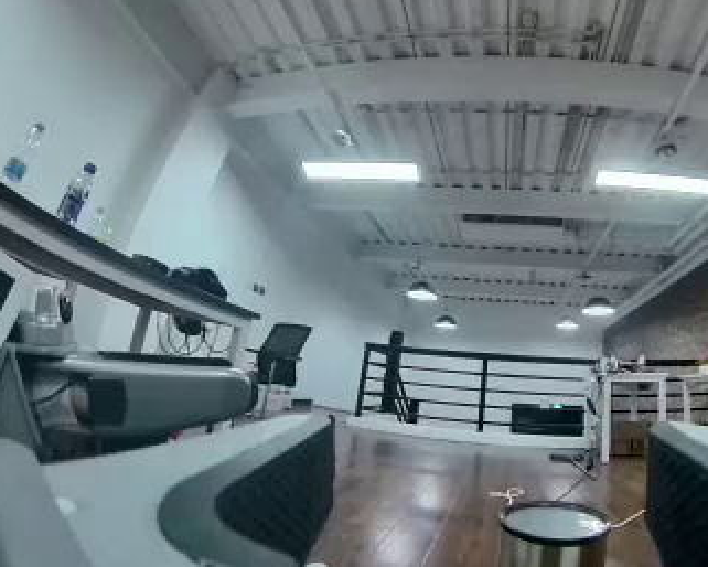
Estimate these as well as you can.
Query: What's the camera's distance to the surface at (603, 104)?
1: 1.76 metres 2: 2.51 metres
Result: 1
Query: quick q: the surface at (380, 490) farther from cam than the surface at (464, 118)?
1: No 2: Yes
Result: 1
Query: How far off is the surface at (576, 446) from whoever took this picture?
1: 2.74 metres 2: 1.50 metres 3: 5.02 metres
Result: 1
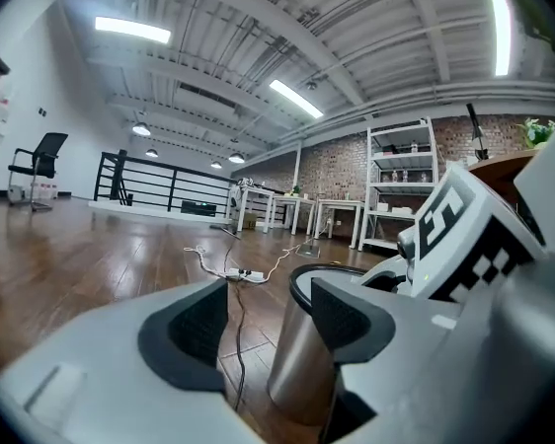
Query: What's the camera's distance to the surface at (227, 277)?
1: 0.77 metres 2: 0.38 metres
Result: 1
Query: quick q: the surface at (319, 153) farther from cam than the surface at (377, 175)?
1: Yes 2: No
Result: 1
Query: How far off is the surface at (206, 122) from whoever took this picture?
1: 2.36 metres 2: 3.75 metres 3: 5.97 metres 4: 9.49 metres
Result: 2
